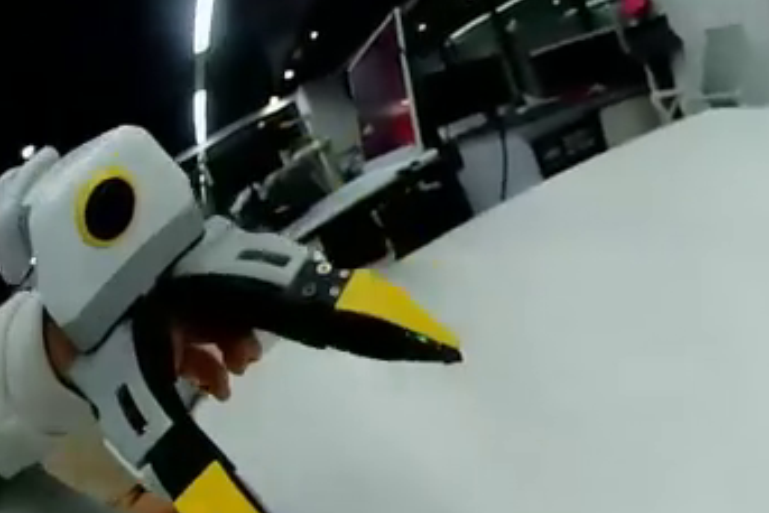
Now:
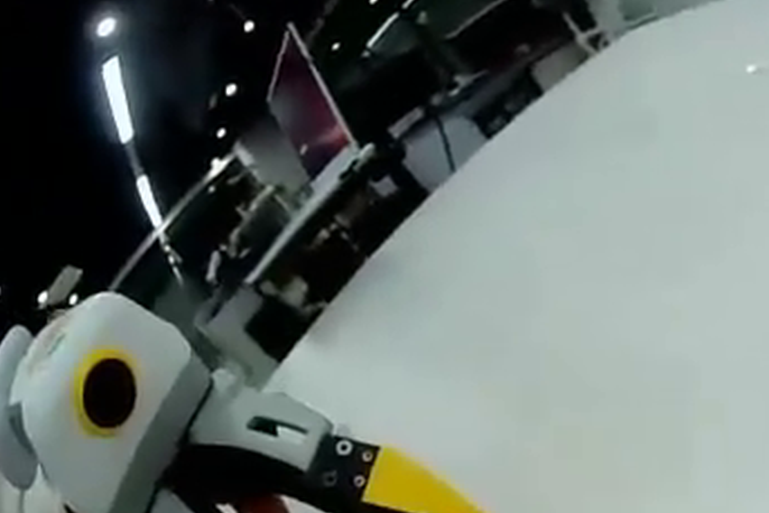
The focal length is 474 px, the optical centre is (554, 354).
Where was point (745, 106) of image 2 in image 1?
out of view
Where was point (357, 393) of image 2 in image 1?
[364, 390]
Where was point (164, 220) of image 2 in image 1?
[208, 139]
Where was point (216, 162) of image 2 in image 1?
[274, 100]
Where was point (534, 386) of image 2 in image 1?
[541, 446]
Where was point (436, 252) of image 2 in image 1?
[470, 276]
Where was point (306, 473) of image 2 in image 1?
moved
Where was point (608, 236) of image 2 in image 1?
[641, 323]
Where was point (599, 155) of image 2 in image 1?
[650, 235]
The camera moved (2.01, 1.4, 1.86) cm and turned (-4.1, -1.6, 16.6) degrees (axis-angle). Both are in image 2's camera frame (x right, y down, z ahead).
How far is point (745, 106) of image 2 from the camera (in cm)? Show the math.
Match in image 1: out of view, so can't triangulate
Estimated depth ≈ 31.4 cm
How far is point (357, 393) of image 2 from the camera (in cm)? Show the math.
Match in image 1: (364, 390)
Lens distortion: too large to triangulate
Estimated depth ≈ 32.9 cm
